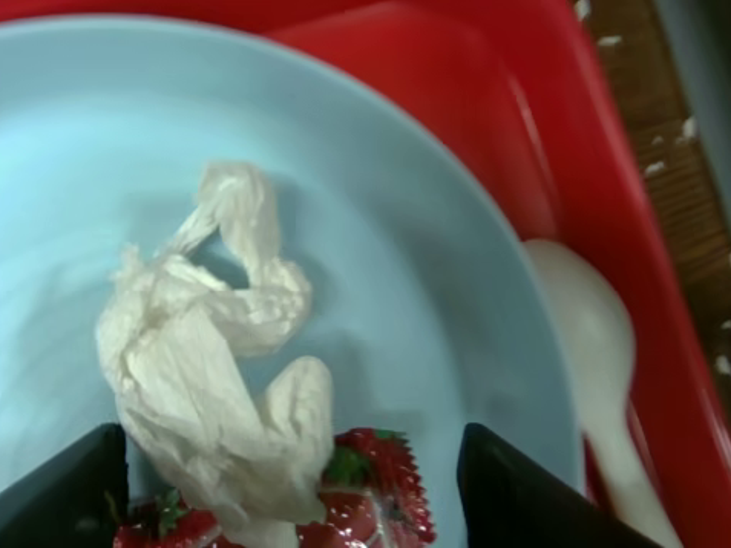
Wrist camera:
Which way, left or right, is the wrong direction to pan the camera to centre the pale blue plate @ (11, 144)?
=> Right.
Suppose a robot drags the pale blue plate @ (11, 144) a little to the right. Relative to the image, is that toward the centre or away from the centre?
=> Toward the centre.
